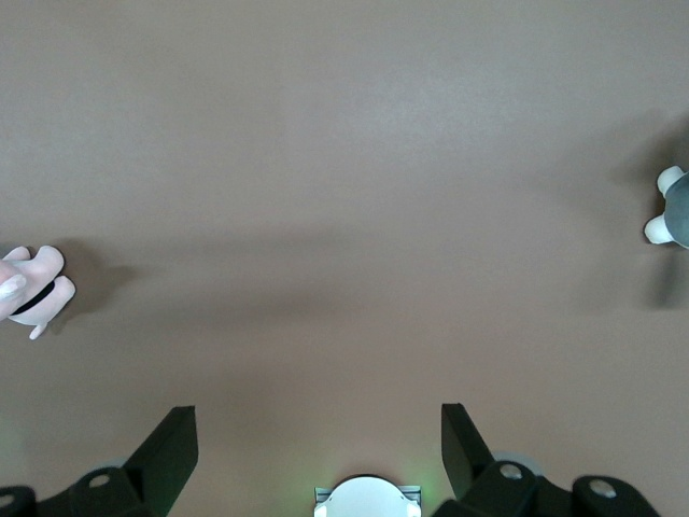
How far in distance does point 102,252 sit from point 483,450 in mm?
686

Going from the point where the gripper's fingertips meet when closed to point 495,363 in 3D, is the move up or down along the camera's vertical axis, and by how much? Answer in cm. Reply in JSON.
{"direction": "down", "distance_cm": 10.8}

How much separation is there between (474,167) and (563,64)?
7.14 inches

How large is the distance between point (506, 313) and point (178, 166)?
0.55m

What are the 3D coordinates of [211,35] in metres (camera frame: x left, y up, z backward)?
(0.190, 0.315, -0.578)

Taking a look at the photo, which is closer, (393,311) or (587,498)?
(587,498)

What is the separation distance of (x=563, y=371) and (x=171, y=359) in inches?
25.33

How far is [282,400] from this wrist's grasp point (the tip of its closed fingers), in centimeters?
57.3

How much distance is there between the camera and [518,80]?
0.58 m

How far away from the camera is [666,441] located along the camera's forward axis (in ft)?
2.27

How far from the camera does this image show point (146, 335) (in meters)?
0.68

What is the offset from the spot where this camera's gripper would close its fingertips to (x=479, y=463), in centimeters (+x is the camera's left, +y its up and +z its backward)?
(-4.7, 0.4, 5.1)

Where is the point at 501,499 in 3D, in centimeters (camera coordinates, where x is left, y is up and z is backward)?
(-3.5, -5.4, -9.4)

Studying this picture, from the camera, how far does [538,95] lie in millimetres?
582

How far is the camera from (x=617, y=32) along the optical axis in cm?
56.1

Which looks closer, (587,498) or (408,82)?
(587,498)

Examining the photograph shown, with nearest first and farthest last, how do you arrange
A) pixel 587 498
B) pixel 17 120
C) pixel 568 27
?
1. pixel 587 498
2. pixel 568 27
3. pixel 17 120

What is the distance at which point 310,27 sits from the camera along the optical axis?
571 millimetres

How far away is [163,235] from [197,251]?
58mm

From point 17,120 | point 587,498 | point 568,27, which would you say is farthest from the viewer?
point 17,120

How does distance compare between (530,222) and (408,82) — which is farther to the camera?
(530,222)

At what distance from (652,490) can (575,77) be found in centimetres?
70.0

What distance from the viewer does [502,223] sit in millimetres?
623

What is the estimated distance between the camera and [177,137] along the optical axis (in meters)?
0.61

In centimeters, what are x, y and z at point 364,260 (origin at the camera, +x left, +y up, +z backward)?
(-2.7, 0.0, -64.2)

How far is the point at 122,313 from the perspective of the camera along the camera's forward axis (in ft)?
2.21

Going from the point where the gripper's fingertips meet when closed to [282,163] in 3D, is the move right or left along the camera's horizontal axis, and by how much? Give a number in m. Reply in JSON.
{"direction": "left", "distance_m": 0.084}
